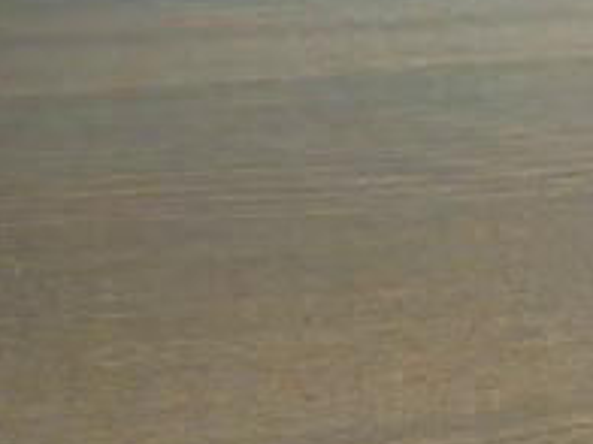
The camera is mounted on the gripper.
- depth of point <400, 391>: 17.6 in
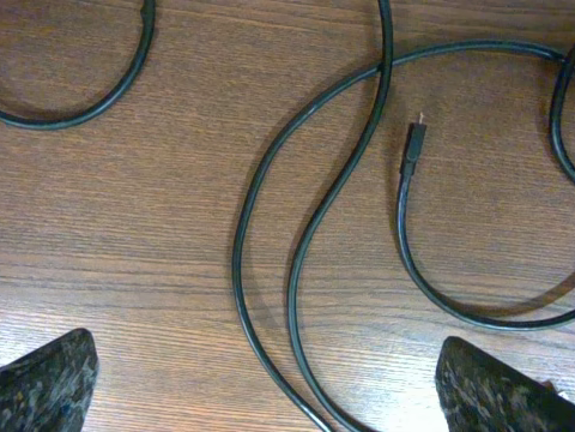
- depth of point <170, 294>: 8.9 in
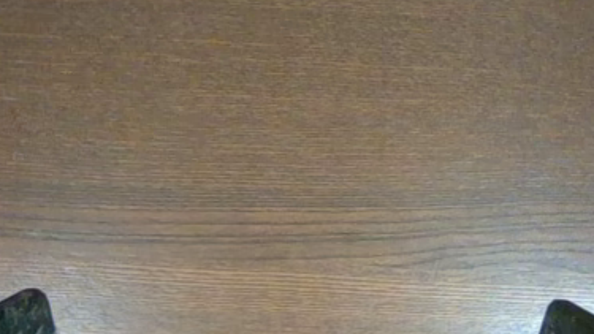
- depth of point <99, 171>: 11.9 in
